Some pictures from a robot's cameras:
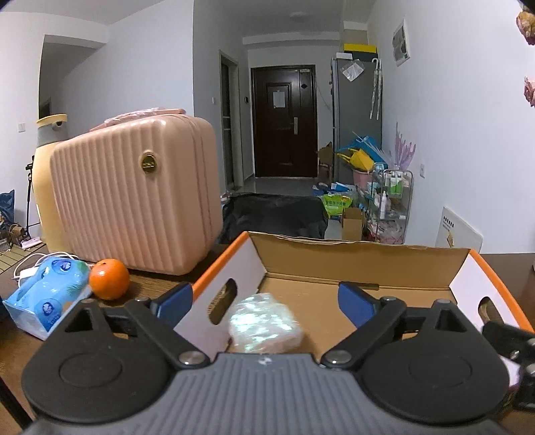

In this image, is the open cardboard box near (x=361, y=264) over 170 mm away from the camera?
Yep.

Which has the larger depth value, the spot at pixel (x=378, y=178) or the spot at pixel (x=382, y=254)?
The spot at pixel (x=378, y=178).

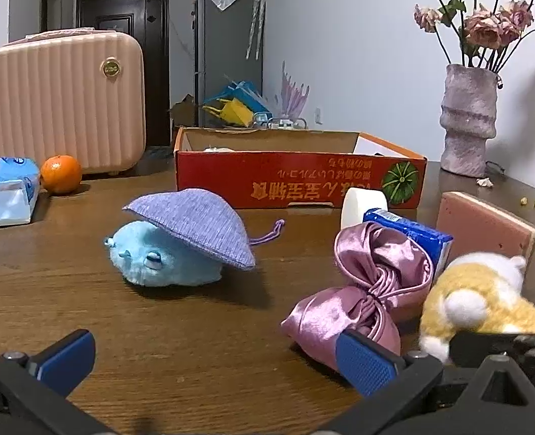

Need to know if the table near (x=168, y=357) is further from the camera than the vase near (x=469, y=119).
Nope.

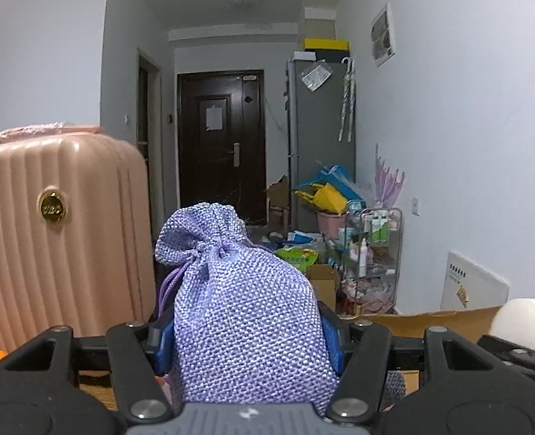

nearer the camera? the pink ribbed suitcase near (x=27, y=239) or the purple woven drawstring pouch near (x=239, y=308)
The purple woven drawstring pouch.

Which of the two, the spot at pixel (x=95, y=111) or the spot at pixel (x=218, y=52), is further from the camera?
The spot at pixel (x=218, y=52).

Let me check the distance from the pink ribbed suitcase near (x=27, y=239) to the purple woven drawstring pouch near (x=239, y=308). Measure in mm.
239 mm.

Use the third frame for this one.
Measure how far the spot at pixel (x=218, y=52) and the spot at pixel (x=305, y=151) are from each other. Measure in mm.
2410 mm.

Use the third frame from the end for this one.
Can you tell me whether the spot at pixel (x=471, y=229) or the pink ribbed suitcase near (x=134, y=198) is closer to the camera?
The pink ribbed suitcase near (x=134, y=198).

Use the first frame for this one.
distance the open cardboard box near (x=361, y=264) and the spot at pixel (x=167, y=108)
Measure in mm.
2685 mm.

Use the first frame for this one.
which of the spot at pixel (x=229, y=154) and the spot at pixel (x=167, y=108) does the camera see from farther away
The spot at pixel (x=229, y=154).

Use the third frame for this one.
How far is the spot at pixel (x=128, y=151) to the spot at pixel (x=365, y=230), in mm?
1671 mm.

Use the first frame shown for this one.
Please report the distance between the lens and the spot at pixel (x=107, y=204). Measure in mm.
320 mm.

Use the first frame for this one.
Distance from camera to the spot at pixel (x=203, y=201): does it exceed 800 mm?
Nope.

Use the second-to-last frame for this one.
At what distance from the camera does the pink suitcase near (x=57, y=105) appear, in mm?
501 mm.

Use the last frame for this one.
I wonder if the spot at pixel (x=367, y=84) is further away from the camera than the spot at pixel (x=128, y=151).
Yep.

